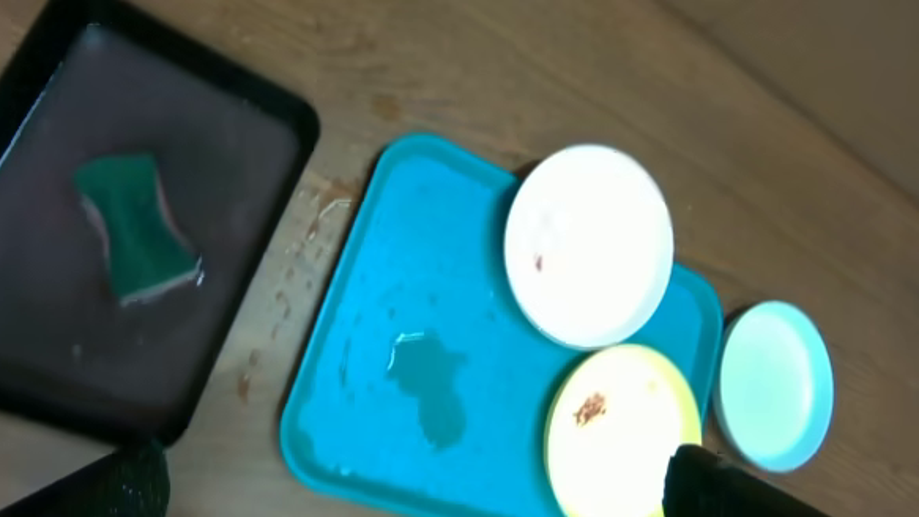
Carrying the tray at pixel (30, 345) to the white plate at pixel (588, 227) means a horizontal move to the right in the frame.
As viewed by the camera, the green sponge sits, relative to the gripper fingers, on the left.
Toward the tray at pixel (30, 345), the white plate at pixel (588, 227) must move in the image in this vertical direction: down.
